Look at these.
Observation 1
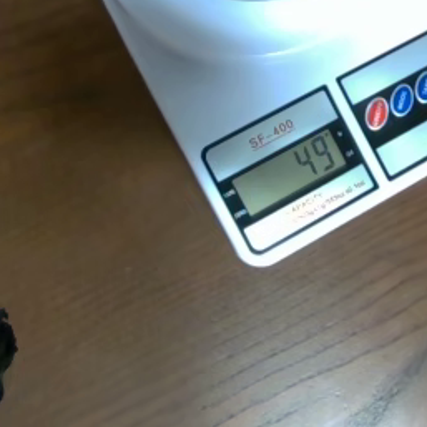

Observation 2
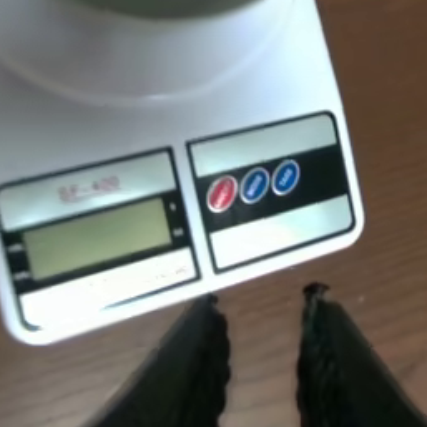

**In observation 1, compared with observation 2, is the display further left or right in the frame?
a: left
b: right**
b

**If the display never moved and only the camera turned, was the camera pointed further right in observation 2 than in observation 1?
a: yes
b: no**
a

